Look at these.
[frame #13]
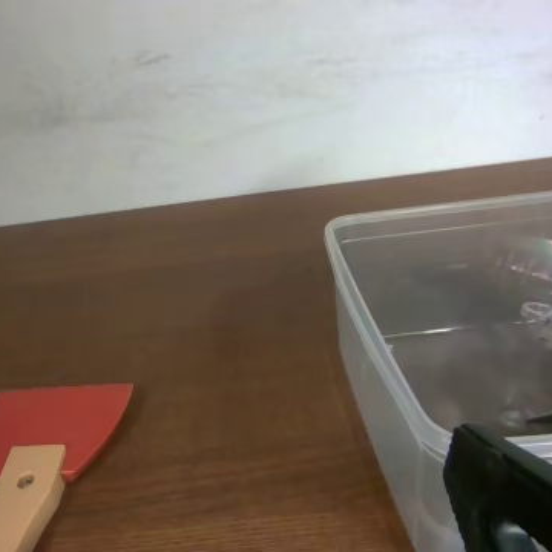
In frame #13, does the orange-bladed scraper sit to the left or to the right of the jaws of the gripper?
left

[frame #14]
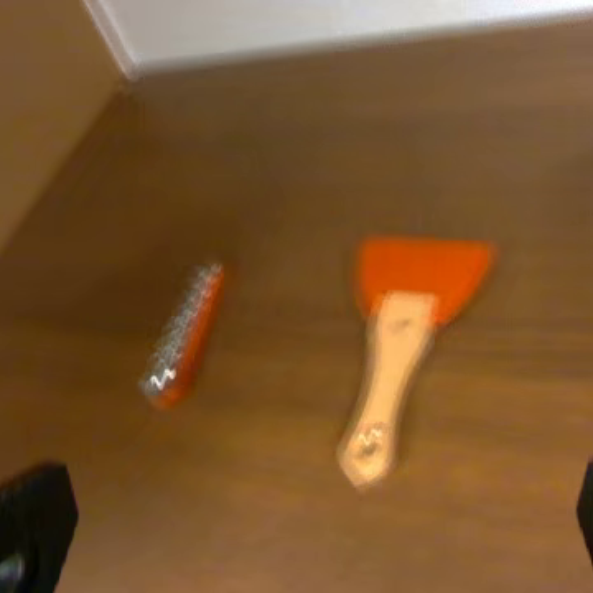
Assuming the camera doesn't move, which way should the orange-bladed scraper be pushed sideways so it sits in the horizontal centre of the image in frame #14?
left

